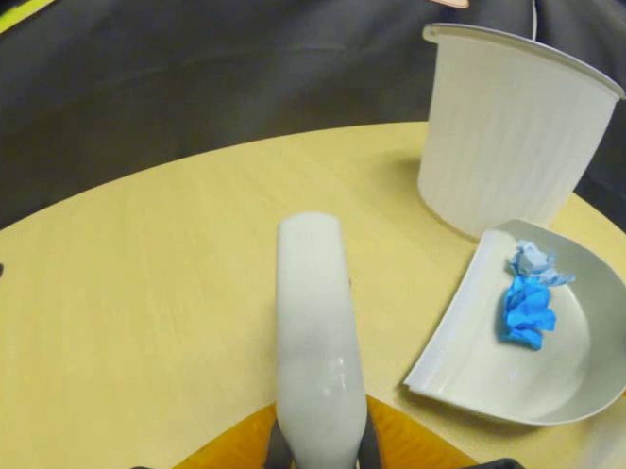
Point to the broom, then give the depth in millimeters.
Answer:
(317, 326), 115 millimeters

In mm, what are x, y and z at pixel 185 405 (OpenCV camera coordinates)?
(-104, 151, 189)

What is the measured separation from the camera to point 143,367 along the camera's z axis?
0.209m

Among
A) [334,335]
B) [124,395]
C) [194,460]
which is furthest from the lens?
[124,395]

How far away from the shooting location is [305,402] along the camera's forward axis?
0.307 feet

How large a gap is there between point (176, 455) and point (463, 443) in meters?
0.221

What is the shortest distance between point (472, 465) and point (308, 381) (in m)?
0.070

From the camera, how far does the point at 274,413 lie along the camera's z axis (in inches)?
4.29

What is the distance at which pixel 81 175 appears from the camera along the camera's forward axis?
0.366 m

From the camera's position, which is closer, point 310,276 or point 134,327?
point 310,276

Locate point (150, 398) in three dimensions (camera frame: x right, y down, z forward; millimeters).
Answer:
(-138, 151, 190)

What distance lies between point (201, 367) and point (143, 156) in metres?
0.375

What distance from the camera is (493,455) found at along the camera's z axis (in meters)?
0.138

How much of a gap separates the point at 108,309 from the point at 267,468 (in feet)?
0.855

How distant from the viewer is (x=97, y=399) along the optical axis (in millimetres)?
180

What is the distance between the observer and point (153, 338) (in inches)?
8.95

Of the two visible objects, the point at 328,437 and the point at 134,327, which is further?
the point at 134,327

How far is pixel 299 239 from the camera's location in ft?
0.483
